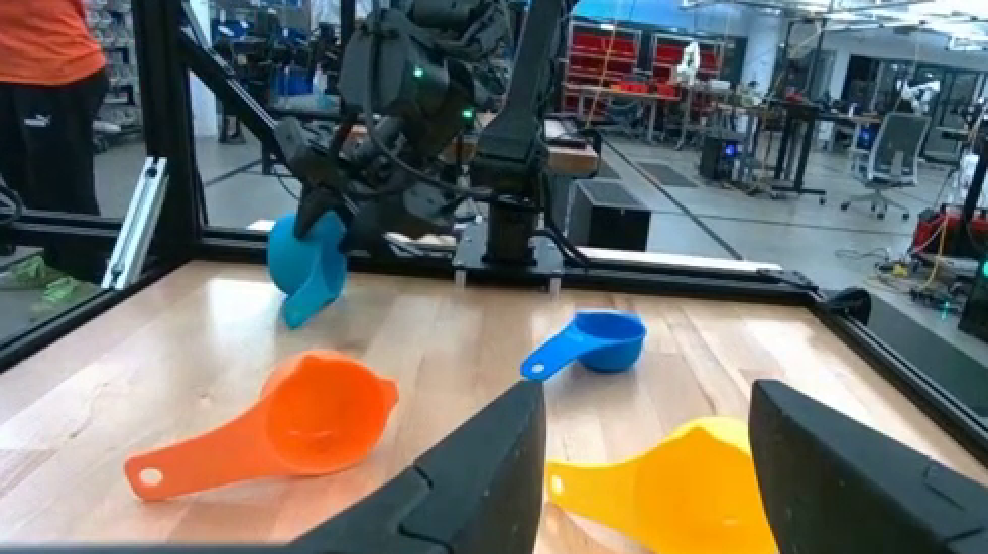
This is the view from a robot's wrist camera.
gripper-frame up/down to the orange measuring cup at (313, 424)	5.8 inches down
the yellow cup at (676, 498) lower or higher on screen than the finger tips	lower
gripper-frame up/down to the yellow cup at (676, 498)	6.4 inches down
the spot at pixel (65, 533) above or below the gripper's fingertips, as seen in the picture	below
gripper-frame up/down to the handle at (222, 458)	5.9 inches down
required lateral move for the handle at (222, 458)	left
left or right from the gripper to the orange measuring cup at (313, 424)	left
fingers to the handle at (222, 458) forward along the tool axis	8.4 inches
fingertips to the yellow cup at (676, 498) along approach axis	7.7 inches
